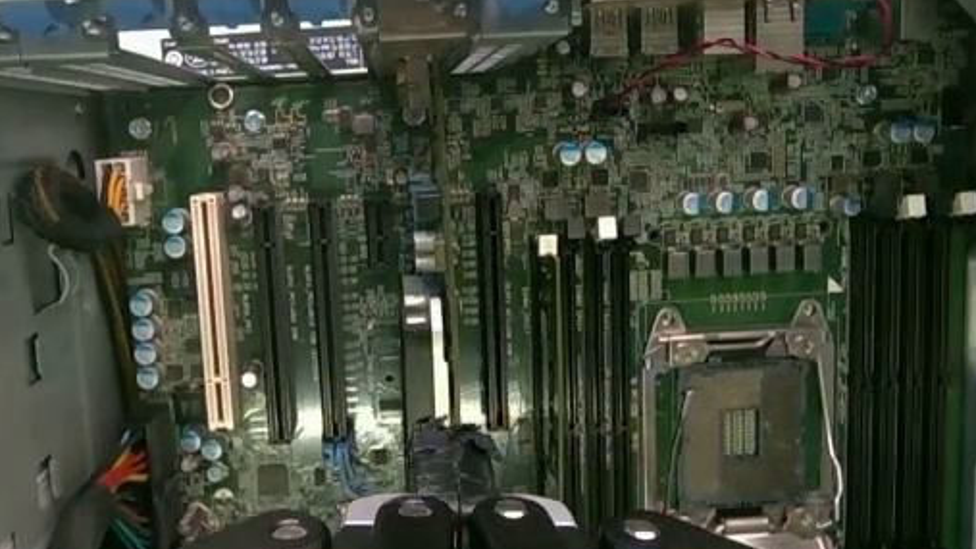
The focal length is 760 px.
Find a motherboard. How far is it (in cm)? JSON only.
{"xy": [642, 261], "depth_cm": 28.7}
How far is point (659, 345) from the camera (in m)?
0.290
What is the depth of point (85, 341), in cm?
26.0
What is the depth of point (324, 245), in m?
0.278
